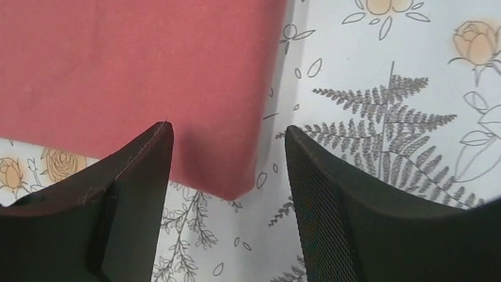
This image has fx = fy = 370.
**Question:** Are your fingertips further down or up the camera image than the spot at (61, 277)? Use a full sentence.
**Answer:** The fingertips are further up in the camera image.

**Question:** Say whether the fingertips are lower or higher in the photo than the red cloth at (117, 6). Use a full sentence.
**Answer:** In the photo, the fingertips appear lower than the red cloth at (117, 6).

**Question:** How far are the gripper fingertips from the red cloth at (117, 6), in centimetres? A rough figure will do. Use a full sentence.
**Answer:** The straight-line distance between the gripper tips and the red cloth at (117, 6) is 8 centimetres.

